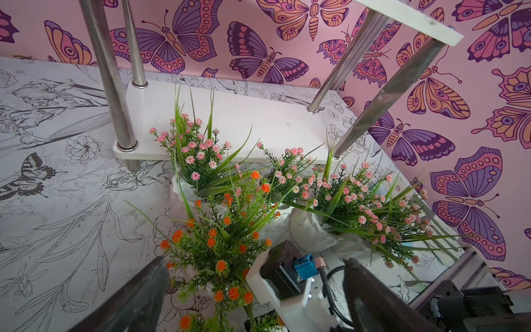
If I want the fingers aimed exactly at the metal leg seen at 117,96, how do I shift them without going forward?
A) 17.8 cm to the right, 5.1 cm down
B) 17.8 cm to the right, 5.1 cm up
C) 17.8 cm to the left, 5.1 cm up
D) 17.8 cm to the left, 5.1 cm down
C

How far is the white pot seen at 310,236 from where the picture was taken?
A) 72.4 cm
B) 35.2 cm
B

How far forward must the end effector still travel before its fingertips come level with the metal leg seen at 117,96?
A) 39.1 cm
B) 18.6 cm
B

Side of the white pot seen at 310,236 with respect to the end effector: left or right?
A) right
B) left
A

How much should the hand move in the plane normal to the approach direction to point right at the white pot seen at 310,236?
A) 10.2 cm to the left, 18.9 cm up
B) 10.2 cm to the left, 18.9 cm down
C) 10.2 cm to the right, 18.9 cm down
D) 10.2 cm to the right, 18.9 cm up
C

